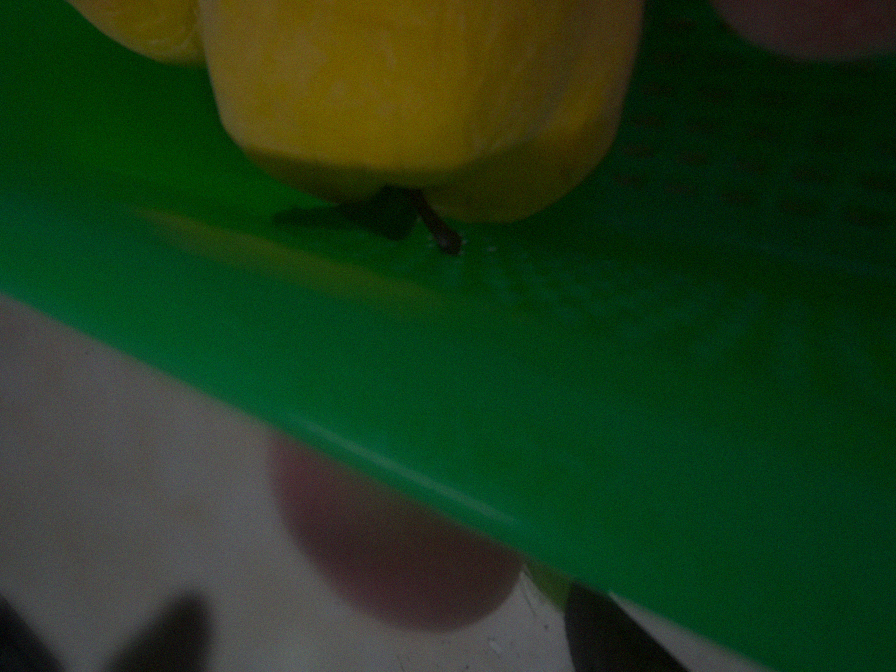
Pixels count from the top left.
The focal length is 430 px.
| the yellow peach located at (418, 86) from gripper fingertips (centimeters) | 9.4 |
